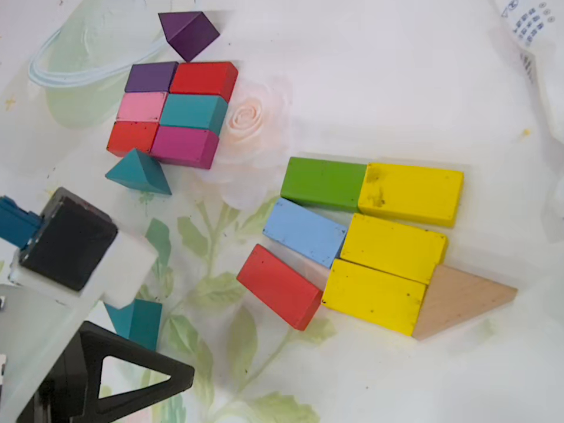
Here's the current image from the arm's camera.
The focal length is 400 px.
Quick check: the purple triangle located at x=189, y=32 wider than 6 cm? nope
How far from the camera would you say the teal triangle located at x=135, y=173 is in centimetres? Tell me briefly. About 34.4 cm.
